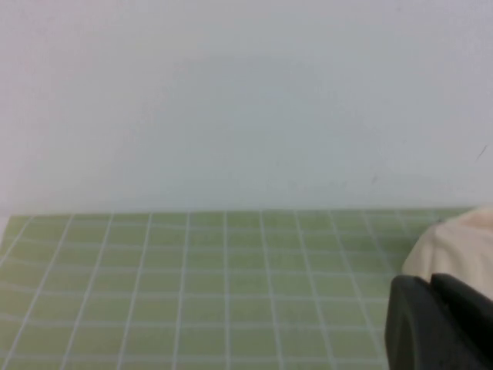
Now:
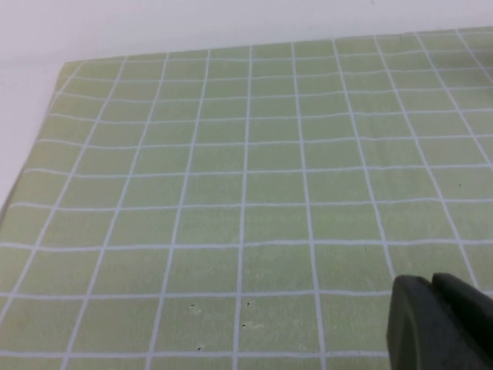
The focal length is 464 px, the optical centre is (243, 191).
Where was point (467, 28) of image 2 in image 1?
[371, 209]
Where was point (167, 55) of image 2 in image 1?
[111, 216]
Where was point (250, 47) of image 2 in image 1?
[188, 213]
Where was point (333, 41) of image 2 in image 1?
[260, 211]
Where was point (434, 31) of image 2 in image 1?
[345, 210]
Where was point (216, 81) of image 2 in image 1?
[155, 250]
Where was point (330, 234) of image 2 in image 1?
out of view
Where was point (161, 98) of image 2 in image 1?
[101, 267]
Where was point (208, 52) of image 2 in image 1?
[149, 215]
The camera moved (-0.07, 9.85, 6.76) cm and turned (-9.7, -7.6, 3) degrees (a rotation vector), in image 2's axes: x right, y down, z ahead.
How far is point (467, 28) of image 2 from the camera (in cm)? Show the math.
In image 1: (371, 209)
Lens distortion: small
Without the rotation = (371, 209) rotated by (9.7, 7.6, -3) degrees = (441, 120)
Disparity in y = 120 − 28 = 92 px
Pixels from centre = 120 − 191 = -71 px
Depth = (focal length × move down − pixels from centre × move ahead) ÷ disparity = (464 × 9.85 − (-71) × 6.76) ÷ 92 = (4570.4 − (-479.96)) ÷ 92 = 5050.36 ÷ 92 = 54.9 cm
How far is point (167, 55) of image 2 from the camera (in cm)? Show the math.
In image 1: (111, 216)
Lens distortion: small
Without the rotation = (111, 216) rotated by (9.7, 7.6, -3) degrees = (175, 143)
Disparity in y = 143 − 55 = 88 px
Pixels from centre = 143 − 191 = -48 px
Depth = (focal length × move down − pixels from centre × move ahead) ÷ disparity = (464 × 9.85 − (-48) × 6.76) ÷ 88 = (4570.4 − (-324.48)) ÷ 88 = 4894.88 ÷ 88 = 55.6 cm
